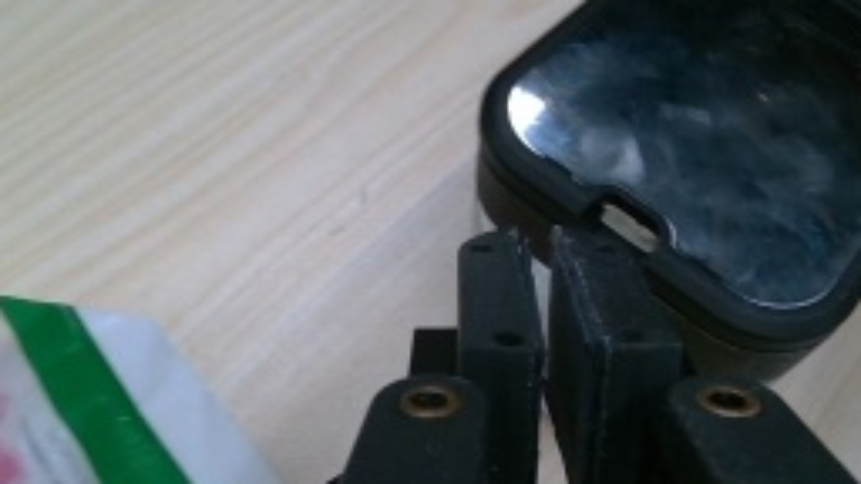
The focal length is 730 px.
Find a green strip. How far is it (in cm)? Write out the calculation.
Pixel: (142, 478)
Endpoints: (63, 414), (116, 379)
Size in pixels = √((116 − 63)² + (414 − 379)²) = 64 px
Actual size ≈ 1.1 cm
Depth = focal length × actual size / size in pixels = 730 × 1.1 / 64 = 12.5 cm
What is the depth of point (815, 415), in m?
0.204
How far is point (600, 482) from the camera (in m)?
0.083
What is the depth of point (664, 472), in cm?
7.9
